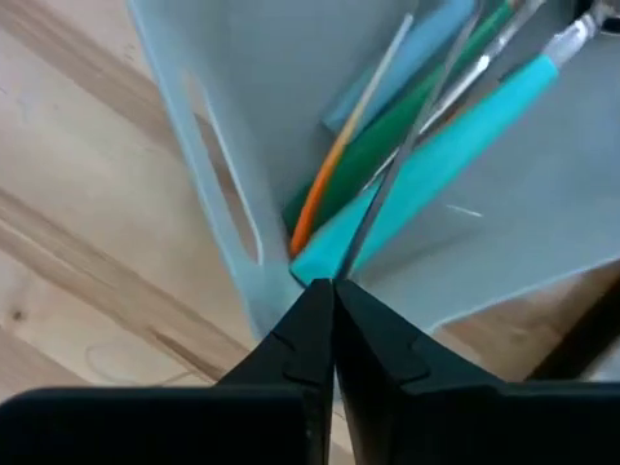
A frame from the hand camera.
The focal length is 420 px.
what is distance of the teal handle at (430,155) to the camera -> 5.6 in
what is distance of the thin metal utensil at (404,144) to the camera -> 5.8 in
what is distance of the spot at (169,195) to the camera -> 7.0 in
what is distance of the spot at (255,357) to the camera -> 2.6 in
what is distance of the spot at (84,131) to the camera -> 6.7 in
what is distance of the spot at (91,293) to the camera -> 7.3 in
